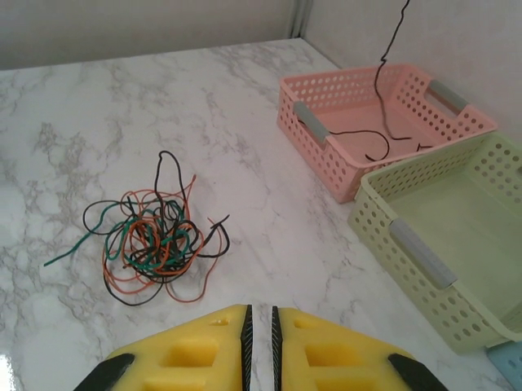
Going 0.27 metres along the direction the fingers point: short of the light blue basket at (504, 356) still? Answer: No
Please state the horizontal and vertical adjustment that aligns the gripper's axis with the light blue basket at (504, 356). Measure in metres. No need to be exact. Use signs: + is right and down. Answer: 0.24, 0.21
